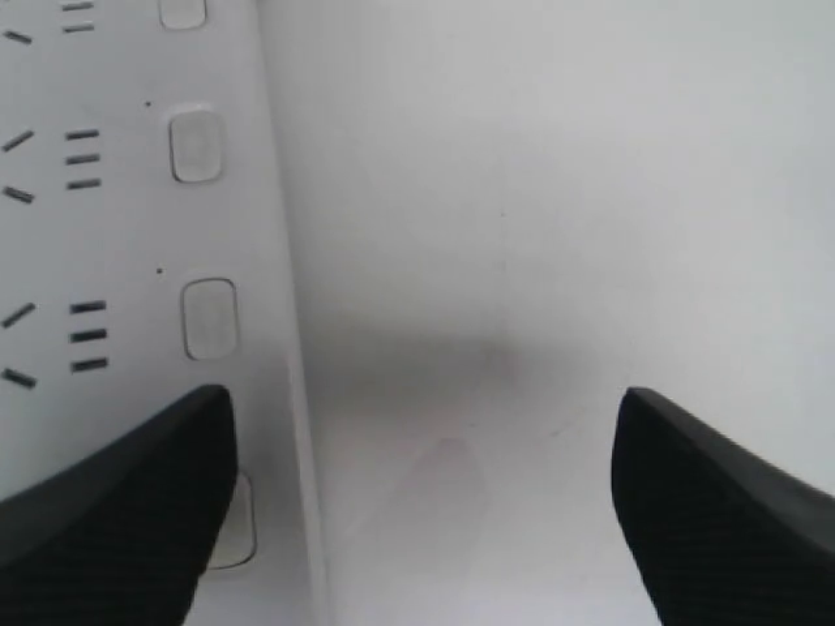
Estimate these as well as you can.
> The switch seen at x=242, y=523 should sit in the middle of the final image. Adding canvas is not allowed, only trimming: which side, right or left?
Right
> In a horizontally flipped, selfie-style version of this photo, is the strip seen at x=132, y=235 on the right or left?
Right
